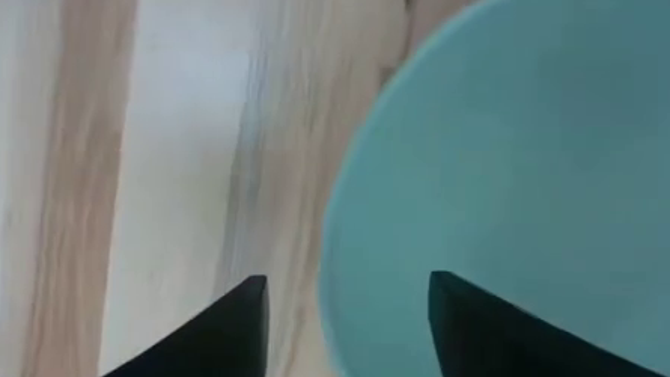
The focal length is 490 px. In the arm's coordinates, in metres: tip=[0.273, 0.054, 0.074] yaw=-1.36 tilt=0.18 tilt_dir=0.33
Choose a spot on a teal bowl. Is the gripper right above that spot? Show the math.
Teal bowl: at (559, 174)
Where the gripper would land: (332, 223)
Gap right in the picture ≈ 0.085 m
Gap up in the picture ≈ 0.020 m
Picture right, in the arm's axes = (cos(yaw), sin(yaw)) = (cos(-1.36), sin(-1.36)) = (0.209, -0.978)
Picture up, in the arm's axes = (-sin(yaw), cos(yaw)) = (0.978, 0.209)
Move = gap right · picture right + gap up · picture up = 0.085 · (0.209, -0.978) + 0.020 · (0.978, 0.209) = (0.037, -0.079) m
Goal = tip + move = (0.273, 0.054) + (0.037, -0.079) = (0.310, -0.025) m
Distance to move = √(0.037² + (-0.079)²) = 0.087 m
Lined up (within 0.02 m)? 0.087 ≥ 0.02, so no
